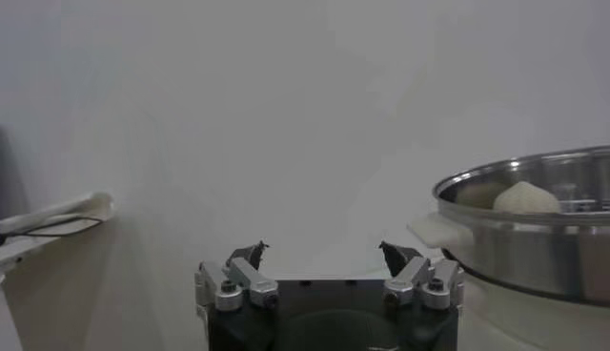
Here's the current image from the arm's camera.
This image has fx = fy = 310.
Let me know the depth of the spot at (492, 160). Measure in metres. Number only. 0.672
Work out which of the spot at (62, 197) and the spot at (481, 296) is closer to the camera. spot at (481, 296)
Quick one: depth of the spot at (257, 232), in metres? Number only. 0.705
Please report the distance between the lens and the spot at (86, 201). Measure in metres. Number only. 0.632
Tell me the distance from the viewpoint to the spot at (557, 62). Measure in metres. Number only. 0.637
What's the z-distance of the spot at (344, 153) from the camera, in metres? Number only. 0.674
